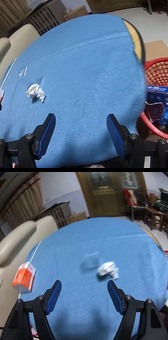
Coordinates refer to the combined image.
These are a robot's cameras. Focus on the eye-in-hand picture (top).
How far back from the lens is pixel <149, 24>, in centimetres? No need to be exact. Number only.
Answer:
125
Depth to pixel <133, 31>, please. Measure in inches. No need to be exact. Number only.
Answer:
12
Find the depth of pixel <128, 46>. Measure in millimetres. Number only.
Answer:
272
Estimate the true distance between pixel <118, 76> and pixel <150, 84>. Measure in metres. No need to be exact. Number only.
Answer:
0.16
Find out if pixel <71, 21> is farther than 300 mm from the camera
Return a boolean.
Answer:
True
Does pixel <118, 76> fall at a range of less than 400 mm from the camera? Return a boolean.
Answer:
True
